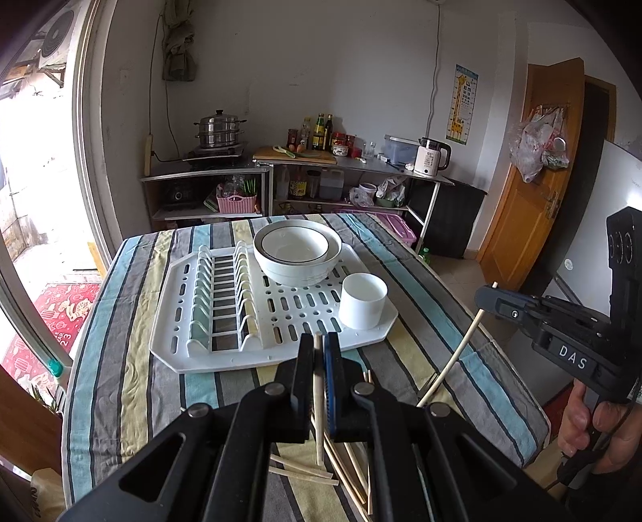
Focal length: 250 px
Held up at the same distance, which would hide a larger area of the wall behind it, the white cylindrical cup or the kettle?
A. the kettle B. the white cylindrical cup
A
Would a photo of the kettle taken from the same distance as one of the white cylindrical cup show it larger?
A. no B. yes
B
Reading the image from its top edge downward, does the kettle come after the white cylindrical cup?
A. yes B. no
B
